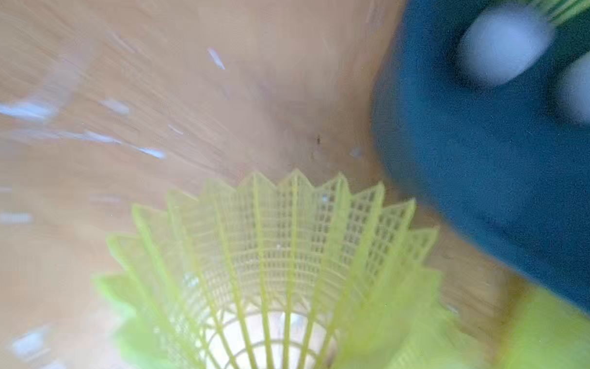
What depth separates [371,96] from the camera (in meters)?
0.157

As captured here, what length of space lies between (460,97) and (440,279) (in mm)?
78

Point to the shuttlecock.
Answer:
[267,332]

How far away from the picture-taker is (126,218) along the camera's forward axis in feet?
0.479

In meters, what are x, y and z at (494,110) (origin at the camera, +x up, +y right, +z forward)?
(0.030, 0.087, 0.158)

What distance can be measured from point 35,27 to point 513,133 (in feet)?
0.720

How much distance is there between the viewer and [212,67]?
150mm

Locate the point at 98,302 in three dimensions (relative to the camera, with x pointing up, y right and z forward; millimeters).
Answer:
(-53, -96, 144)

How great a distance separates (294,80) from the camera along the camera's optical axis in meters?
0.154

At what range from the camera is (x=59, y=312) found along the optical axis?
14.3 cm

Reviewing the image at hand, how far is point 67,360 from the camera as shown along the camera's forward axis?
0.468 feet

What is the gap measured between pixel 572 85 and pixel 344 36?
93mm

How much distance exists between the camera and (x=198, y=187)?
15.0 cm

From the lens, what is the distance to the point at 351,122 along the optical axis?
15.6 cm

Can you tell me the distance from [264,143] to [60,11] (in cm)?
10.7
